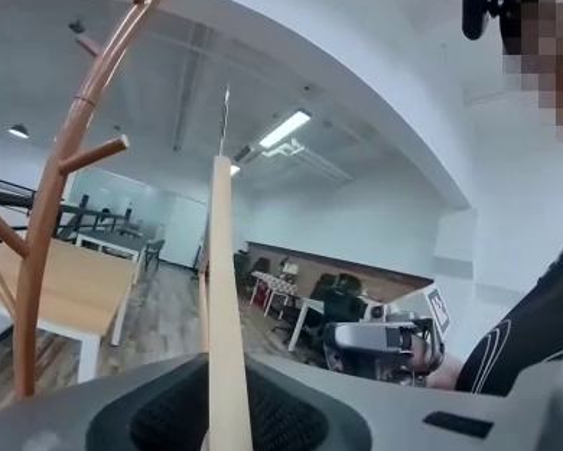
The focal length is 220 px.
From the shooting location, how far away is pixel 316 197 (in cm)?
429.2

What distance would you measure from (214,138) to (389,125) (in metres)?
3.998

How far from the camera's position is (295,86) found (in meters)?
2.642

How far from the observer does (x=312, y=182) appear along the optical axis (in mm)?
4521

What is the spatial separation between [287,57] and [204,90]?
8.713ft

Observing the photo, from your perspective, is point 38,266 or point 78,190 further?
point 78,190

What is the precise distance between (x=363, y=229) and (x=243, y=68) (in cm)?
262.0

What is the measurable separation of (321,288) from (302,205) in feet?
5.981

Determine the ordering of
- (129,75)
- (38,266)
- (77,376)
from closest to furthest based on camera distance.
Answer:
(38,266), (77,376), (129,75)

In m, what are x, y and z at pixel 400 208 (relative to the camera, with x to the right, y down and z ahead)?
(1.554, -0.229, 2.835)

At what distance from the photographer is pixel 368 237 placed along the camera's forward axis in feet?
10.190

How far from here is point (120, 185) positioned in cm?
428.0

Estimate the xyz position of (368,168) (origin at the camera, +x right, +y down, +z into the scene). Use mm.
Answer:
(1385, -892, 3465)

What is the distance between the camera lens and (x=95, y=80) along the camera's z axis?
0.182 metres

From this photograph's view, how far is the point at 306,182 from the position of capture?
4.669m

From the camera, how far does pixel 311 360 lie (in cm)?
243.3

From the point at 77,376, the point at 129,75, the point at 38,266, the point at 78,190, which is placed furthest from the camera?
the point at 78,190

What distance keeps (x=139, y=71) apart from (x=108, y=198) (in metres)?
3.115

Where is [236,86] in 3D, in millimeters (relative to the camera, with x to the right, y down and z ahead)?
(-556, -2030, 2863)

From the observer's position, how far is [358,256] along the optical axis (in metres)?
3.142

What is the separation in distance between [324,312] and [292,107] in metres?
2.797

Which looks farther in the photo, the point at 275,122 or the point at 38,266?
the point at 275,122

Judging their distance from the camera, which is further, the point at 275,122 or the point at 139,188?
the point at 139,188
